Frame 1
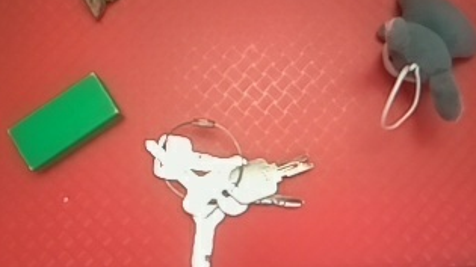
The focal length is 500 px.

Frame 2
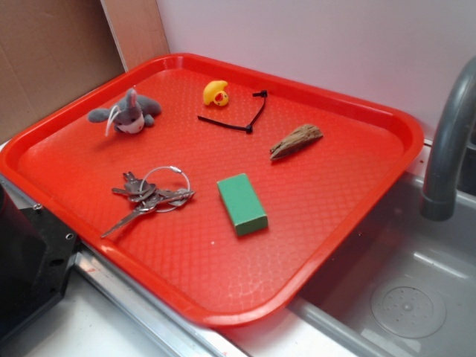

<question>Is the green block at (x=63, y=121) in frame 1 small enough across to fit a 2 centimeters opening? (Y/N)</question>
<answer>N.</answer>
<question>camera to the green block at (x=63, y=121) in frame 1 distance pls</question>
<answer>Depth: 31.3 centimeters.</answer>
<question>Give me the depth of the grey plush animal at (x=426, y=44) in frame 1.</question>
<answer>Maybe 30.3 centimeters.</answer>
